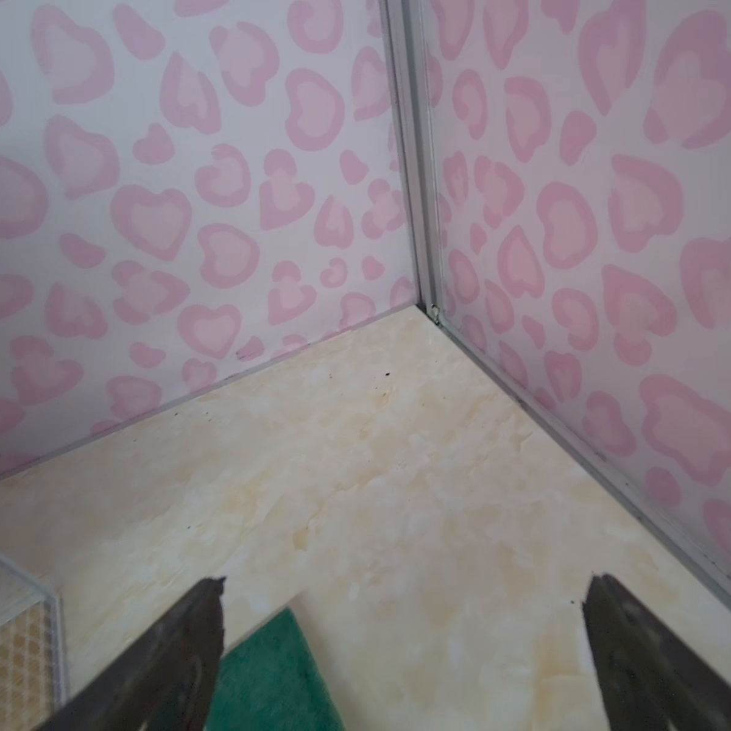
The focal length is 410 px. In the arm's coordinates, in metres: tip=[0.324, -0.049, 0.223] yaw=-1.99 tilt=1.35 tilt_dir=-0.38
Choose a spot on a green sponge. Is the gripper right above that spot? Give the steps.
Green sponge: at (269, 691)
Spot straight below the gripper: below the picture
Error right in the picture ≈ -0.119 m
Error up in the picture ≈ 0.036 m
Picture right, in the arm's axes = (cos(yaw), sin(yaw)) = (cos(-1.99), sin(-1.99)) = (-0.407, -0.913)
Picture up, in the arm's axes = (-sin(yaw), cos(yaw)) = (0.913, -0.407)
Move = error right * picture right + error up * picture up = -0.119 * (-0.407, -0.913) + 0.036 * (0.913, -0.407) = (0.081, 0.094) m
Goal = tip + move = (0.324, -0.049) + (0.081, 0.094) = (0.405, 0.045) m
Length of the move = sqrt(0.081^2 + 0.094^2) = 0.124 m
Lined up (within 0.02 m)? 0.124 >= 0.02, so no
